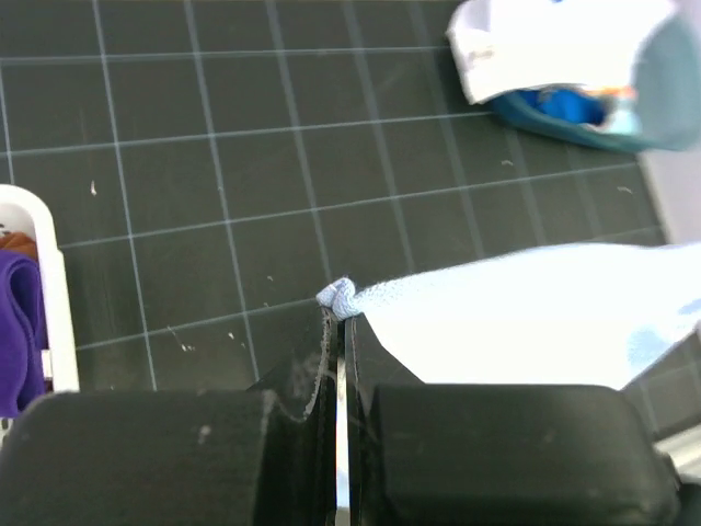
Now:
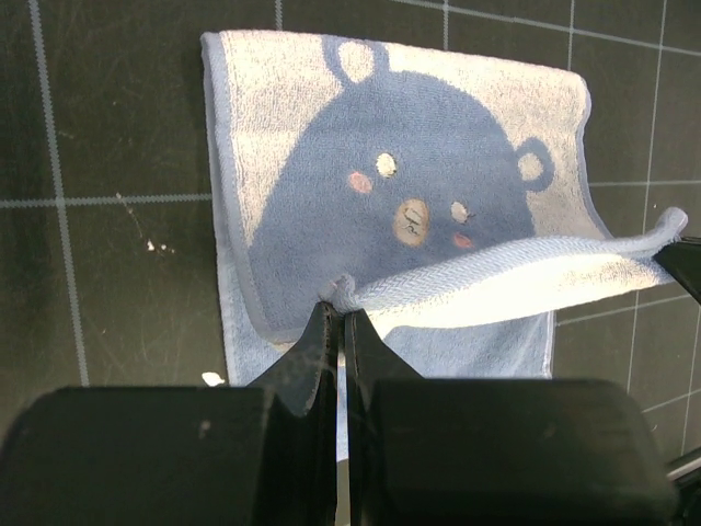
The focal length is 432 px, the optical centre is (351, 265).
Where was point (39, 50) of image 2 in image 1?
[137, 276]
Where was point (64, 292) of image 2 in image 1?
[148, 372]
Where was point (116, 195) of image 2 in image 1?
[168, 327]
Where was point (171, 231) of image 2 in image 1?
[192, 339]
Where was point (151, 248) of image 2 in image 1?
[184, 348]
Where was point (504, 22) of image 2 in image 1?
[349, 206]
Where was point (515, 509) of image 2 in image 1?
on the gripper
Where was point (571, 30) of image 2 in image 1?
[394, 197]
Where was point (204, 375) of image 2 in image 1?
hidden
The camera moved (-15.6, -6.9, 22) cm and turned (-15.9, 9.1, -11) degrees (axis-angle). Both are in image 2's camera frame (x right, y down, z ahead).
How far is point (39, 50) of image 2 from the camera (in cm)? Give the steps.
Match in image 1: (137, 276)
Lens distortion: small
Without the rotation = (137, 276) rotated by (15.9, -9.1, 11) degrees = (45, 93)
Parallax in y = 93 - 50 = 43 px
Pixels from centre = 93 - 265 = -172 px
Depth = (focal length * move down - pixels from centre * move ahead) / parallax = (432 * (-6.9) - (-172) * 22) / 43 = (-2980.8 - (-3784)) / 43 = 803.2 / 43 = 18.7 cm
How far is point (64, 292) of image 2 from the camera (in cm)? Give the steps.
Match in image 1: (148, 372)
Lens distortion: small
Without the rotation = (148, 372) rotated by (15.9, -9.1, 11) degrees = (55, 204)
Parallax in y = 204 - 292 = -88 px
Pixels from centre = 204 - 265 = -61 px
Depth = (focal length * move down - pixels from centre * move ahead) / parallax = (432 * (-6.9) - (-61) * 22) / (-88) = (-2980.8 - (-1342)) / (-88) = -1638.8 / (-88) = 18.6 cm
